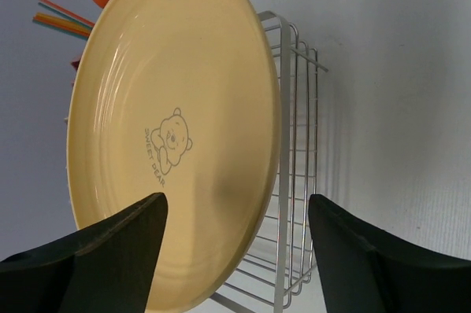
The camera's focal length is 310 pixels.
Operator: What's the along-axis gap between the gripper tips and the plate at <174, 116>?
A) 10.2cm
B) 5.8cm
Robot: B
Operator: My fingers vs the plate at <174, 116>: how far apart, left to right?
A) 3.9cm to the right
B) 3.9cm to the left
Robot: B
